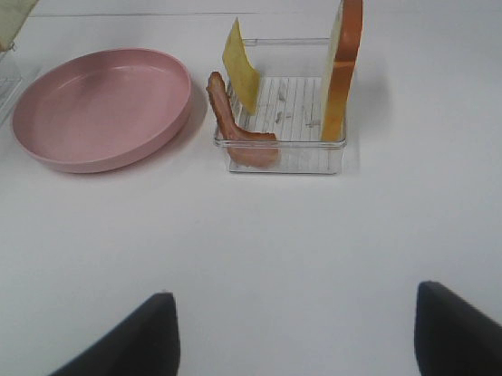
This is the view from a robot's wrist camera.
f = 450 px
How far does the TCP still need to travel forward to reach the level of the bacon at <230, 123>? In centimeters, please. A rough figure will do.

37 cm.

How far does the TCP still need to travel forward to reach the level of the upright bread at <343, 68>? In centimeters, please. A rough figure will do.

34 cm.

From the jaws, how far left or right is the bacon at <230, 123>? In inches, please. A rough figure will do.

Left 2 in.

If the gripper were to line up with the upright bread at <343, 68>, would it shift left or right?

Right.

